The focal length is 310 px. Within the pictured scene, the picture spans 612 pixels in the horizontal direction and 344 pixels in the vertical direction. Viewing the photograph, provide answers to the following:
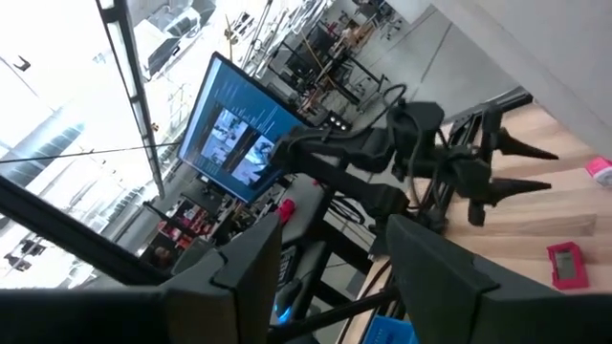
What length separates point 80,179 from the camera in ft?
11.46

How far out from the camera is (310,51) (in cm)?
443.8

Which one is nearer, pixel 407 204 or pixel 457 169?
pixel 457 169

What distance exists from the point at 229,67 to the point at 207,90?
5.91 inches

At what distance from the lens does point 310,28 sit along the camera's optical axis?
441.9 centimetres

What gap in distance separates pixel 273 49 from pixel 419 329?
4537 mm

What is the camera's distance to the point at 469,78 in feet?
9.73

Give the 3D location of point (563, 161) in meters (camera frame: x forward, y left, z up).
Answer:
(0.546, -0.455, 0.020)

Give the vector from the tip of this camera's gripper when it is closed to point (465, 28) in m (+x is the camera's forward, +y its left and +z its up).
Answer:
(0.158, -0.127, 0.144)

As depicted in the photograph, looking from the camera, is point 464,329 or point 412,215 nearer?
point 464,329

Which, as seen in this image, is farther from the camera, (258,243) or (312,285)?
(312,285)

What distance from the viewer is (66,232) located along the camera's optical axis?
43.6cm

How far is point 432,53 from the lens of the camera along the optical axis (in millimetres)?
3945

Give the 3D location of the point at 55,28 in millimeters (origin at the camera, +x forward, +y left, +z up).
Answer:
(2600, 2106, 1219)

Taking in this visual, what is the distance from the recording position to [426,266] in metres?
0.08

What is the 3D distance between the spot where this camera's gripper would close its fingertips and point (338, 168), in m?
0.58

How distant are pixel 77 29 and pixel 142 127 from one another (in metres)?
1.13

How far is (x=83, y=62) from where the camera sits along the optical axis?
3.00 metres

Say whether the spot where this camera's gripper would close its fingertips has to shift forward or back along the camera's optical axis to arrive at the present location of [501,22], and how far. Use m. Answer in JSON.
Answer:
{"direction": "forward", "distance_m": 0.127}

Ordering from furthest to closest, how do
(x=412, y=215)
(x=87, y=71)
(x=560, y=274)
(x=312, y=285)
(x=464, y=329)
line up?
(x=87, y=71), (x=312, y=285), (x=412, y=215), (x=560, y=274), (x=464, y=329)

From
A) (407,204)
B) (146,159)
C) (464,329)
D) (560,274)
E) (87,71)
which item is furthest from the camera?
(146,159)

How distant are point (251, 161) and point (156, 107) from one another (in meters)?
3.00

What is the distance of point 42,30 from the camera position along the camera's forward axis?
2525 mm

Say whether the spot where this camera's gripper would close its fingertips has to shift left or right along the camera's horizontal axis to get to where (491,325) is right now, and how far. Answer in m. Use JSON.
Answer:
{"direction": "right", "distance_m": 0.023}

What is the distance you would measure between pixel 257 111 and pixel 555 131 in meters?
0.77

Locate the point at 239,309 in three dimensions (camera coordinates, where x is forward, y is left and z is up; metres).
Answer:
(0.061, 0.013, -0.027)

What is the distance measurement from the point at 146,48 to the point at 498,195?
3848 mm
